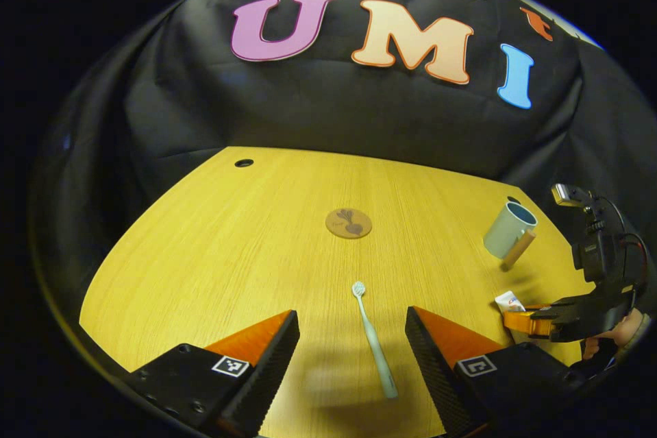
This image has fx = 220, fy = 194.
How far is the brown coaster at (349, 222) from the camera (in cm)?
40.2
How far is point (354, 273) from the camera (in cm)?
30.9
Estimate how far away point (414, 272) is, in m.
0.324
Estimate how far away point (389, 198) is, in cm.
48.7
